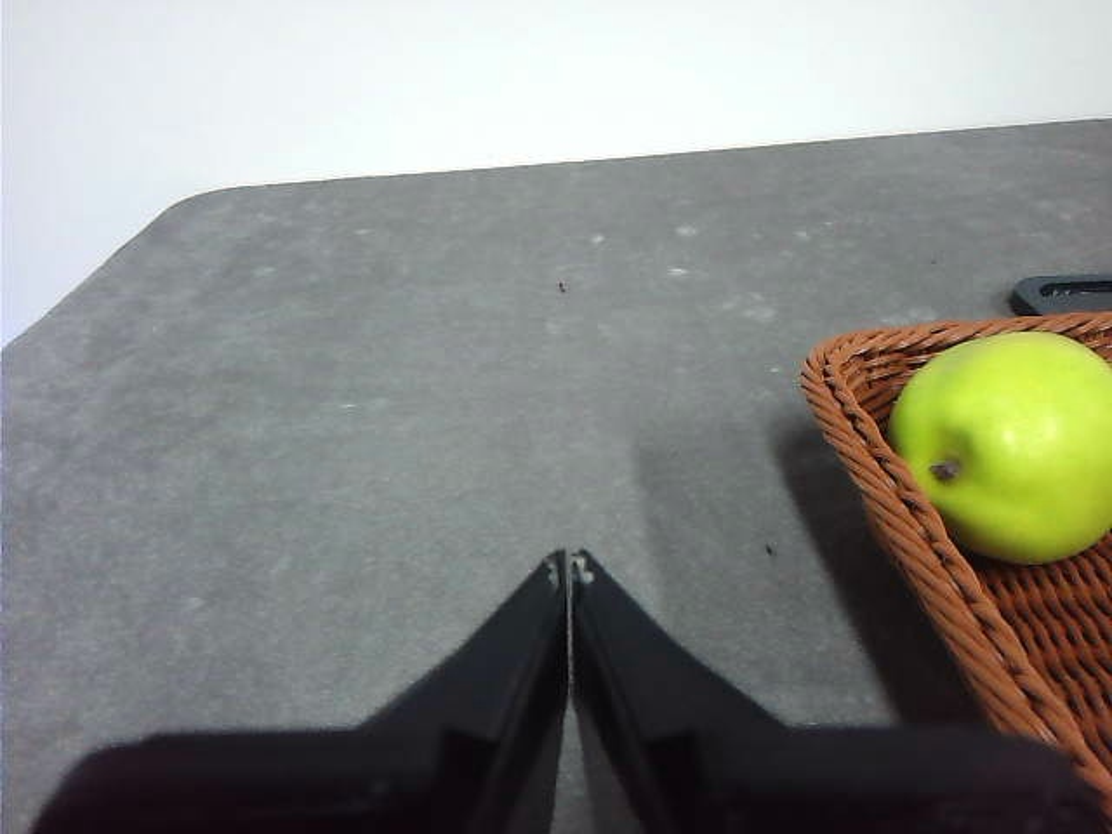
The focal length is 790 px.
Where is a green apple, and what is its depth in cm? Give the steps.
Position in the image: (1001, 424)
Endpoints: (999, 336), (999, 558)
Apparent size = 558 - 336 = 222 px
True size: about 7.0 cm
Depth = focal length * true size / apparent size = 790 * 7.0 / 222 = 24.9 cm
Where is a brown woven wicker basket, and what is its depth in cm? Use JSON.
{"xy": [1052, 638], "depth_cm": 23.9}
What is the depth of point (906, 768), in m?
0.054
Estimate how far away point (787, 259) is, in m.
0.517
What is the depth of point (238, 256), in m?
0.583
